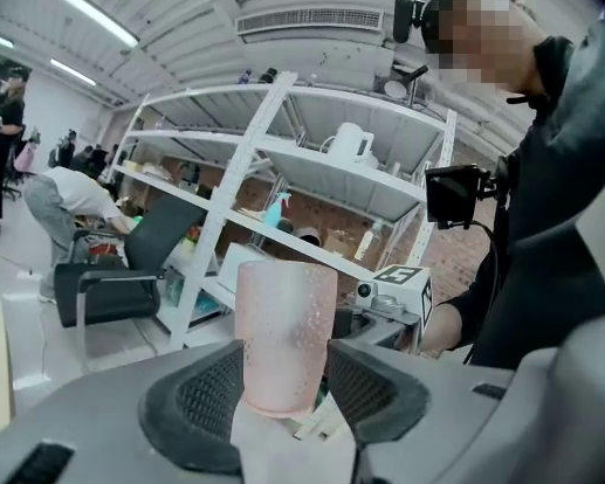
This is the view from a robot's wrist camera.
camera depth of the spot at (345,325): 0.20 m
camera depth of the spot at (302,181): 1.41 m
camera depth of the spot at (311,196): 1.59 m
camera depth of the spot at (212,180): 1.88 m
camera depth of the spot at (295,97): 1.05 m
